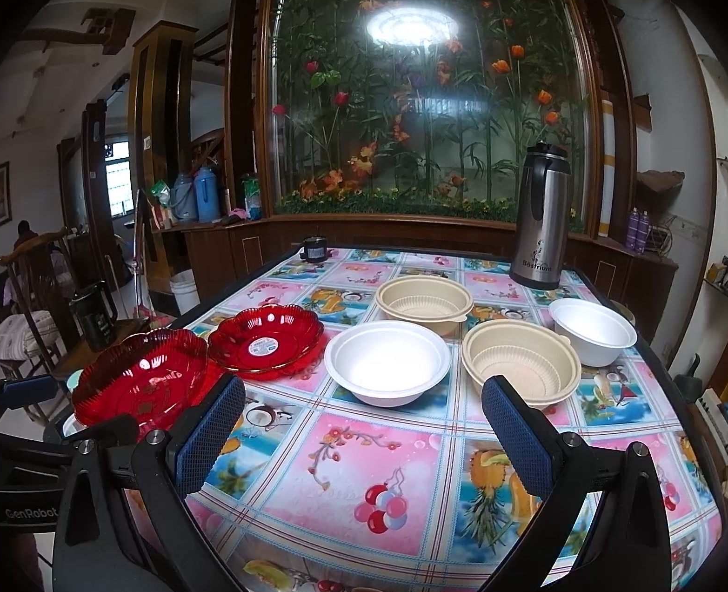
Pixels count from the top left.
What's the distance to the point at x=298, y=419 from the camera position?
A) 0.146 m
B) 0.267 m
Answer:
B
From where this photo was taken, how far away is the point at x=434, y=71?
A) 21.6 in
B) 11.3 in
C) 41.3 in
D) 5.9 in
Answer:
C
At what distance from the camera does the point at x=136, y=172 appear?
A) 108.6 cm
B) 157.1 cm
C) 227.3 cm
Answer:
B
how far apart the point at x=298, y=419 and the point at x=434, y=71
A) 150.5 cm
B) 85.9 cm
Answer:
A
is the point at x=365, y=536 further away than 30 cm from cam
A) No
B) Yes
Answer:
A
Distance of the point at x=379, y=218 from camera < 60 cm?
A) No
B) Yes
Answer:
A
